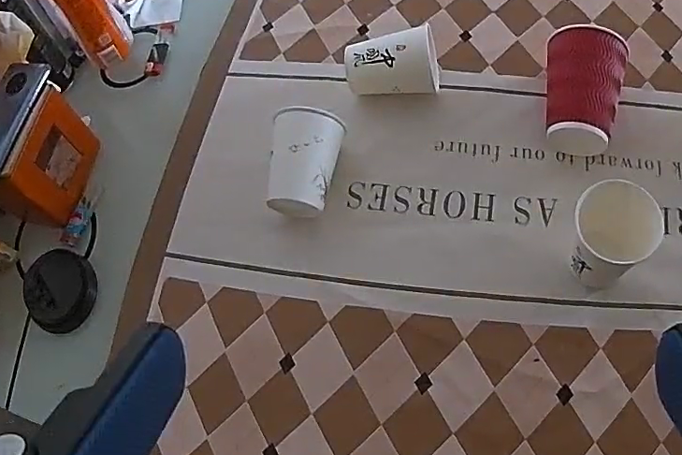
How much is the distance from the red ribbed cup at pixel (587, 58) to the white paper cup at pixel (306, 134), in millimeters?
Roughly 277 millimeters.
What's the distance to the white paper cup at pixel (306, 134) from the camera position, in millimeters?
Roughly 524 millimeters.
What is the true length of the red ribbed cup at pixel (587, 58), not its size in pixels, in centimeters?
Roughly 12.9 centimeters.
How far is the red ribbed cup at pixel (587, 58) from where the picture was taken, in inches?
Roughly 21.1 inches.
